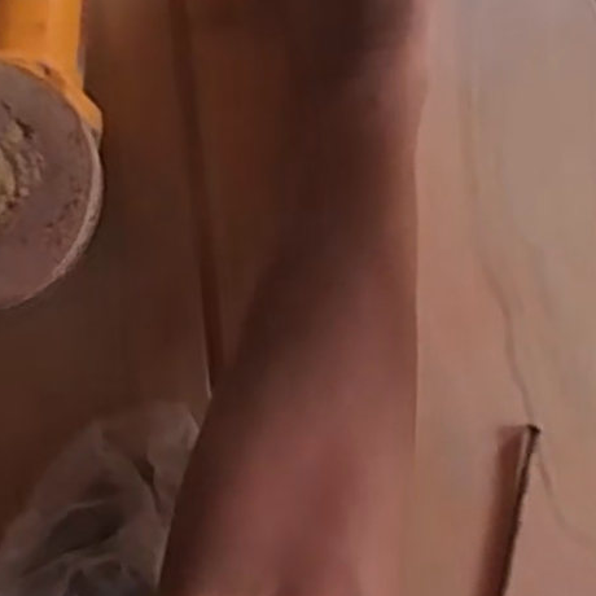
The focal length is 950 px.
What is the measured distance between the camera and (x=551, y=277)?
1.535ft

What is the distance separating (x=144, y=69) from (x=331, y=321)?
190 mm

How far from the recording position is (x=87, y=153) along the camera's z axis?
1.235 ft

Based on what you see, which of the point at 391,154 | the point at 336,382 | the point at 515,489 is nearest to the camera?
the point at 336,382

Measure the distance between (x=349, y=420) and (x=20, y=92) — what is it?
187 millimetres

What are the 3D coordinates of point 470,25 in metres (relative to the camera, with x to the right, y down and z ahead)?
(0.085, -0.135, 0.480)

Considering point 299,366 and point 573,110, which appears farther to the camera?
point 573,110

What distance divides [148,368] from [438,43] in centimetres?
21.6

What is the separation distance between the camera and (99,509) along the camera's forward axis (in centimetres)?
44.2

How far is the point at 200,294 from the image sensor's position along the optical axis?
18.67 inches

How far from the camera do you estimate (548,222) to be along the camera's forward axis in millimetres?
472

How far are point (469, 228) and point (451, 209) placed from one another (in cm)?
1.3

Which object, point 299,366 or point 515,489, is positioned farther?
point 515,489

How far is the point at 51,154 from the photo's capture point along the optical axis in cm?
37.6

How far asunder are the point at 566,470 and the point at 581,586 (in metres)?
0.052

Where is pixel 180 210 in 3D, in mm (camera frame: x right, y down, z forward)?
(-60, -45, 479)

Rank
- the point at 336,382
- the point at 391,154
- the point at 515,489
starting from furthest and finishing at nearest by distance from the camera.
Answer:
the point at 515,489 > the point at 391,154 > the point at 336,382

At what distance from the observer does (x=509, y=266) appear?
1.544 feet

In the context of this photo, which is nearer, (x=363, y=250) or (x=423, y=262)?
(x=363, y=250)

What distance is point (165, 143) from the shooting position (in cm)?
48.0

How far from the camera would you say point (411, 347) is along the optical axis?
15.57 inches

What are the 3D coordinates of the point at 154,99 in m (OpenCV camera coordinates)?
(-0.074, -0.102, 0.482)

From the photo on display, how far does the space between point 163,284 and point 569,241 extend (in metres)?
0.198
